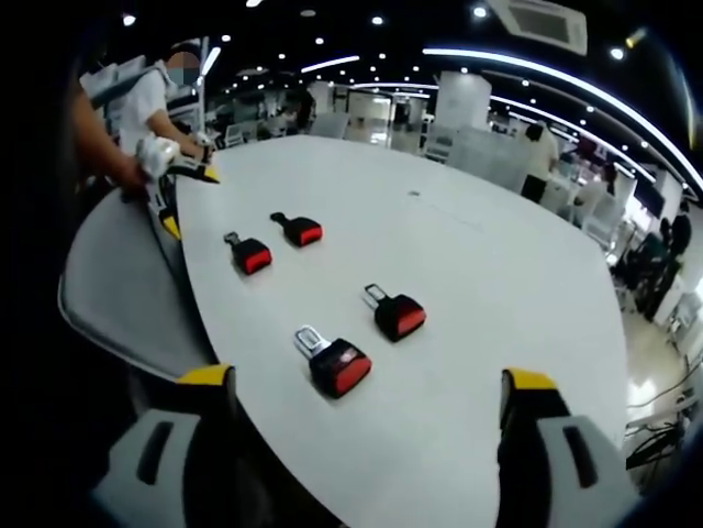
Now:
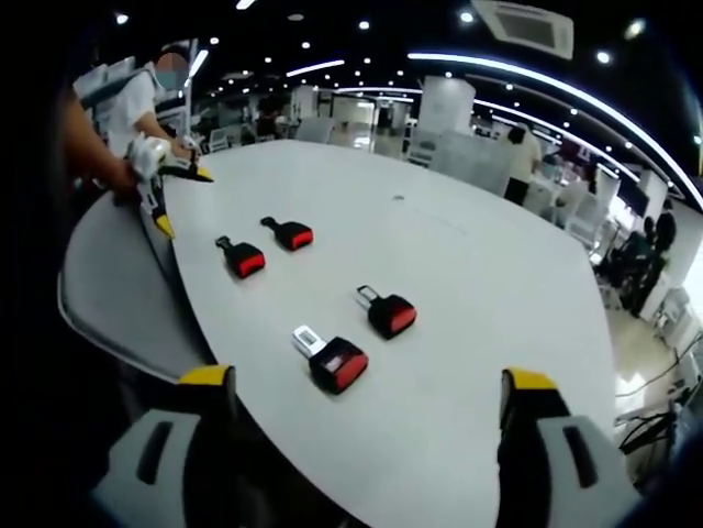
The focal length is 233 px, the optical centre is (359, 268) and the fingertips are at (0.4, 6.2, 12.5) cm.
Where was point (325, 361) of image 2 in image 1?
[326, 364]
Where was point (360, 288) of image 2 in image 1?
[368, 287]
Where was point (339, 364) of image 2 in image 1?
[340, 367]
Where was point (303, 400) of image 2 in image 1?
[302, 404]
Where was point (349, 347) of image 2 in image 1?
[352, 349]
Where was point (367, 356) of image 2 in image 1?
[370, 360]
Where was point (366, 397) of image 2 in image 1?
[368, 401]
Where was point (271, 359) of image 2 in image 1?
[273, 359]
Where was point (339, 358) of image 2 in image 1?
[341, 360]
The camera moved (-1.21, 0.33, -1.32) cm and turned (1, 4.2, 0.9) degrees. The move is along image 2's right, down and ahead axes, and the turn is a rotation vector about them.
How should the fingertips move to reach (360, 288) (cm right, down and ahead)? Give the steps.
Match in image 1: (368, 287)
Lens distortion: small
Without the rotation = (368, 287) rotated by (-1, -4.2, -0.9) degrees = (351, 291)
Disparity in x = 351 - 360 = -9 px, too small to triangulate
Depth ~ 33.0 cm
Right of the camera = (x - centre x) * depth / focal length = (360 - 359) * 33.0 / 233 = 0.1 cm
Down from the camera = (y - centre y) * depth / focal length = (288 - 268) * 33.0 / 233 = 2.8 cm
From the fingertips = (right, down, depth) - fingertips = (0.1, 2.8, 33.0) - (0.4, 6.2, 12.5) = (-0.3, -3.4, 20.5) cm
If I closed now, would that point be between the fingertips? no
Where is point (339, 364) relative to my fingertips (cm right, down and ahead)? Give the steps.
Match in image 1: (340, 367)
Lens distortion: small
Without the rotation = (340, 367) rotated by (-1, -4.2, -0.9) degrees = (324, 373)
Disparity in x = 324 - 339 = -15 px
Pixels from centre = 324 - 359 = -35 px
Depth = (focal length * move right - pixels from centre * move ahead) / disparity = (233 * (-1.21) - (-35) * (-1.32)) / (-15) = (-281.93 - 46.2) / (-15) = -328.13 / (-15) = 21.9 cm
Right of the camera ~ -1.9 cm
Down from the camera ~ 9.6 cm
From the fingertips = (right, down, depth) - fingertips = (-1.9, 9.6, 21.9) - (0.4, 6.2, 12.5) = (-2.3, 3.4, 9.4) cm
If I closed now, would that point be between the fingertips? no
